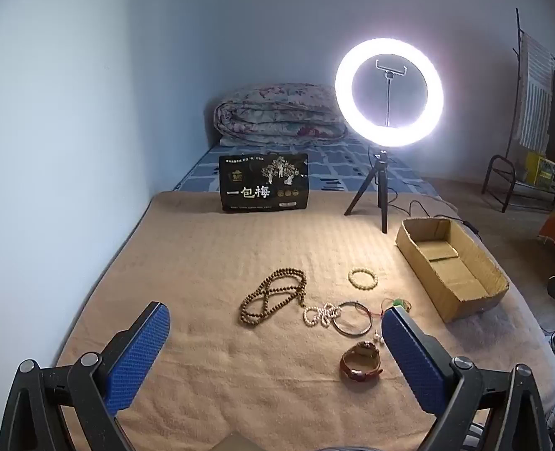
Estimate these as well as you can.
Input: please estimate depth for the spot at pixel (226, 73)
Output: 56.8 inches.
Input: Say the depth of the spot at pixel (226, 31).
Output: 50.6 inches.
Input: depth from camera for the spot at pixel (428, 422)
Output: 8.9 inches.
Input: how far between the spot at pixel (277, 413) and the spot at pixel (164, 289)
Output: 12.1 inches.
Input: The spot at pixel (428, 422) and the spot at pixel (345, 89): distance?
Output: 25.1 inches.
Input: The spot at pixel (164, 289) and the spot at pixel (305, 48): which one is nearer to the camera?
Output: The spot at pixel (164, 289).
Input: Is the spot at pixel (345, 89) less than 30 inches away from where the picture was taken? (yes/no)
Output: Yes.
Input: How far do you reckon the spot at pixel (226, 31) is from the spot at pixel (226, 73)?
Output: 11.9 inches.
